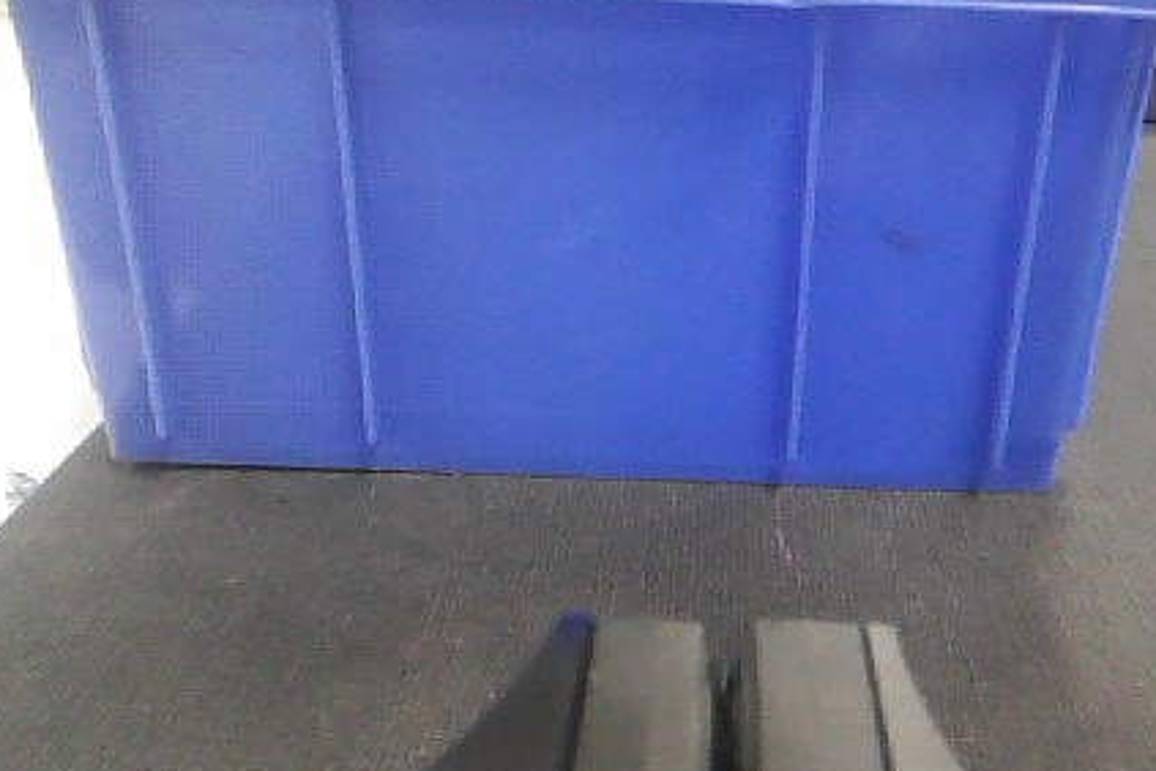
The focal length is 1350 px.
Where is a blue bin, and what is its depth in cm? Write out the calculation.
Position in the image: (594, 157)
Edge pixels: (43, 145), (1130, 181)
Span in pixels = sqrt((1130 - 43)^2 + (181 - 145)^2) = 1088 px
True span: about 31.3 cm
Distance = focal length * true span / span in pixels = 1350 * 31.3 / 1088 = 38.8 cm
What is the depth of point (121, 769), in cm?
30.6
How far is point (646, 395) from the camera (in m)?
0.43
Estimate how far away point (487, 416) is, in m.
0.43
